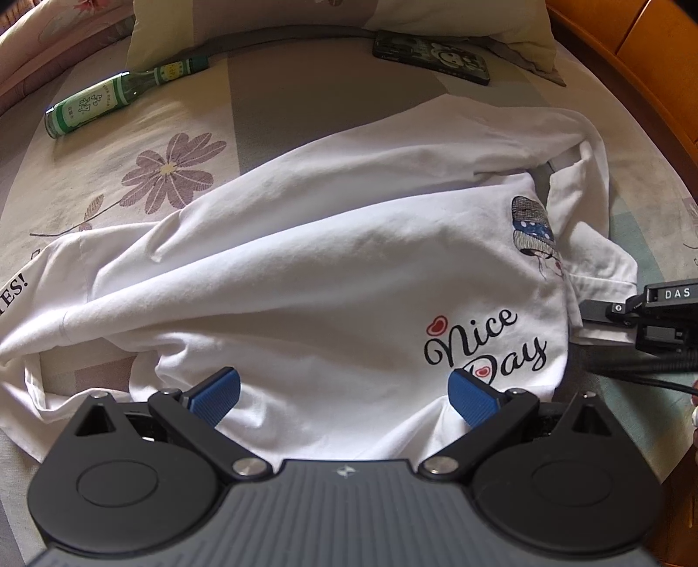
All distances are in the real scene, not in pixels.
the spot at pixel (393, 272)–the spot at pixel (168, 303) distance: 13.3 cm.
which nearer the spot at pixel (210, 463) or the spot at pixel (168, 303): The spot at pixel (210, 463).
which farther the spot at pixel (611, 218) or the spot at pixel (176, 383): The spot at pixel (611, 218).
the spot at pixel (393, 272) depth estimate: 18.4 cm.
